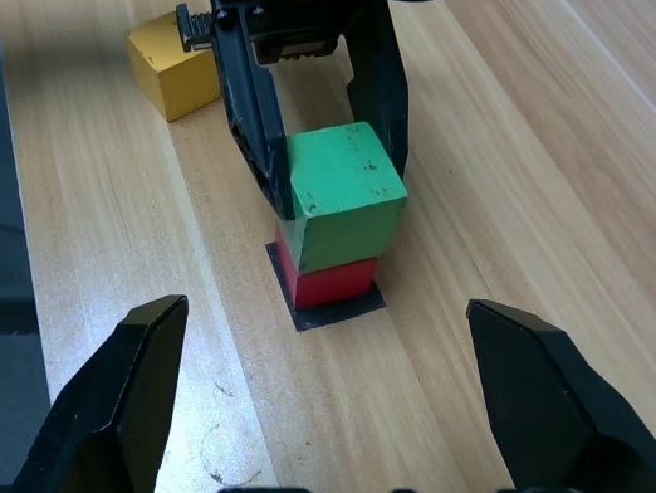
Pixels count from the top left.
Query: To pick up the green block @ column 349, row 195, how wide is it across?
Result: Approx. 4.3 centimeters
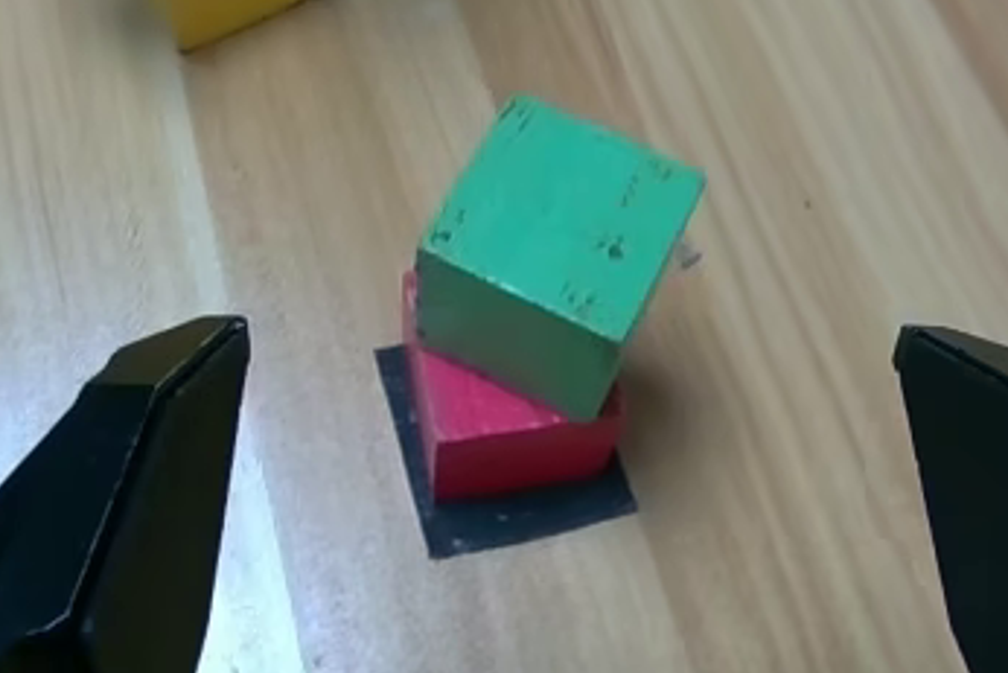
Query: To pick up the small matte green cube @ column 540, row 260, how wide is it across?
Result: Approx. 4.1 centimeters
